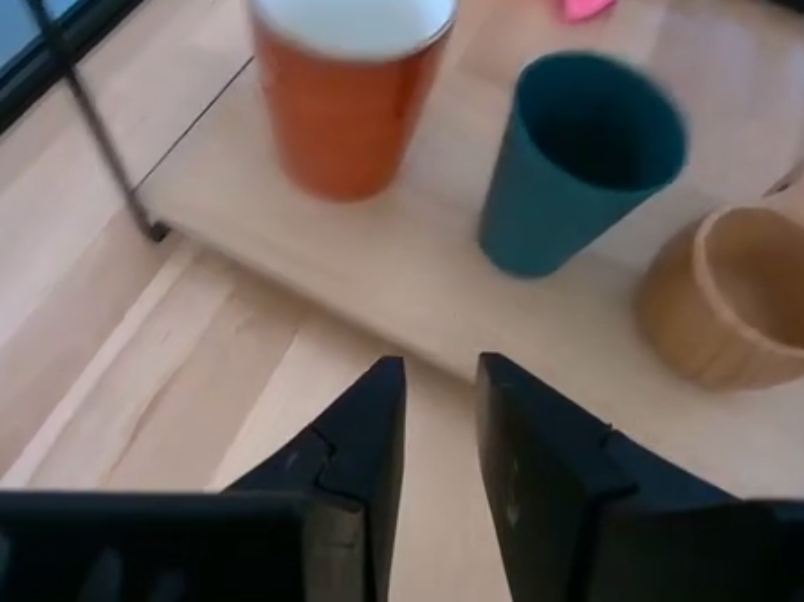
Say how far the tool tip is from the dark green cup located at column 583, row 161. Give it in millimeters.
245 millimeters.
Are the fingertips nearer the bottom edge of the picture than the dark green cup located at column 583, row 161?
Yes.
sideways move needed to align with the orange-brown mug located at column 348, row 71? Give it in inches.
1.1 inches to the left.
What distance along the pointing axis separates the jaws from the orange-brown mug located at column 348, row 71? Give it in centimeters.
16.0 centimeters.
